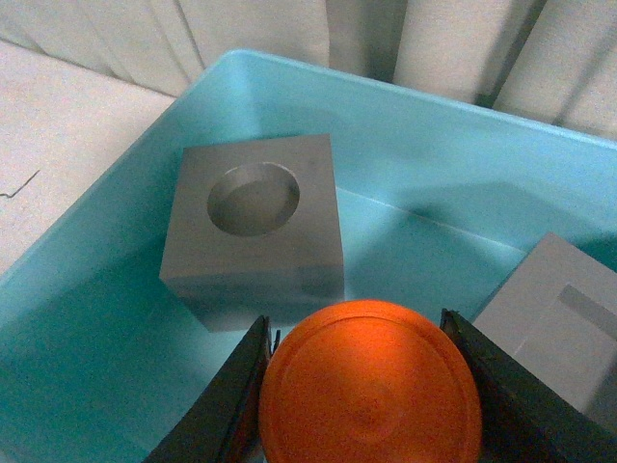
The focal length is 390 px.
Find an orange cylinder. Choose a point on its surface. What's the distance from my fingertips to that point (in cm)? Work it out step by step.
Where the fingertips would meet: at (339, 322), depth ~ 10.0 cm
Orange cylinder: at (372, 386), depth ~ 8.1 cm
Forward = object depth - fingertip depth = 8.1 - 10.0 = -1.9 cm
Right of the fingertips ~ 0.6 cm
Down from the fingertips ~ 0.9 cm
Total distance = sqrt(forward**2 + right**2 + down**2) = sqrt((-1.9)**2 + 0.6**2 + 0.9**2) = 2.2 cm
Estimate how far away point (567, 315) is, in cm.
17.2
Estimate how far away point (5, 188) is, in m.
0.350
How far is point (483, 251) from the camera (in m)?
0.277
